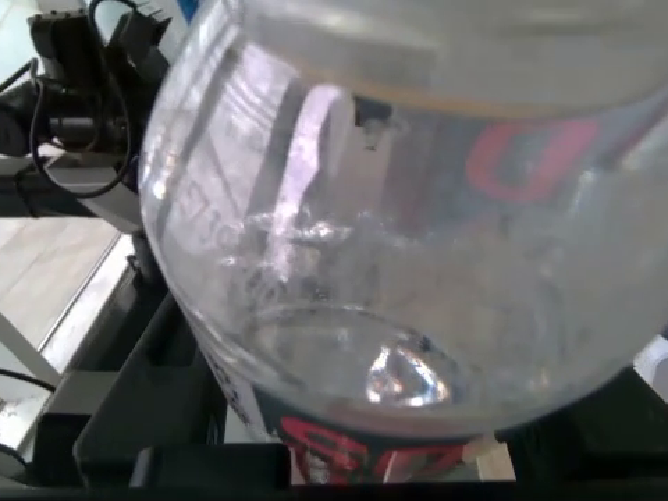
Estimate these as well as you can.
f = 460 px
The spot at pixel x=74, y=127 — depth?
Somewhere near 35.0 centimetres.
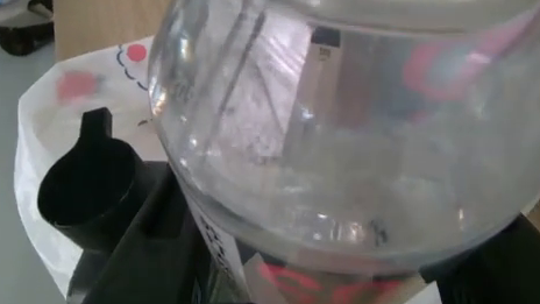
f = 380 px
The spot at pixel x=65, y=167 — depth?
Somewhere near 12.6 centimetres.
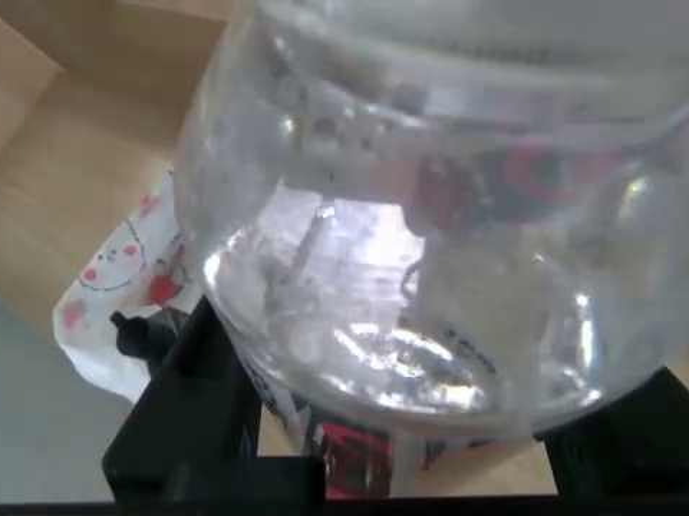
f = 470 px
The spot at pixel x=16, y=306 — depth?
Somewhere near 59.5 centimetres.
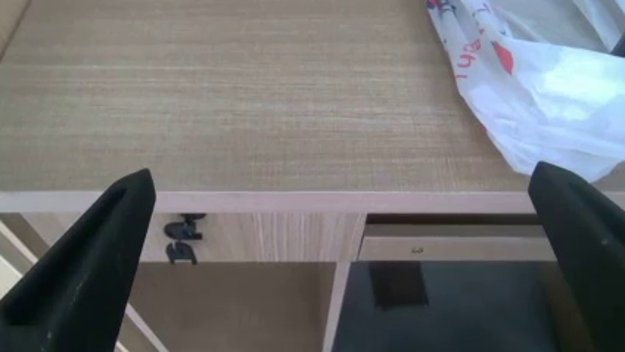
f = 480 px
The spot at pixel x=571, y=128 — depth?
Somewhere near 31.9 centimetres.
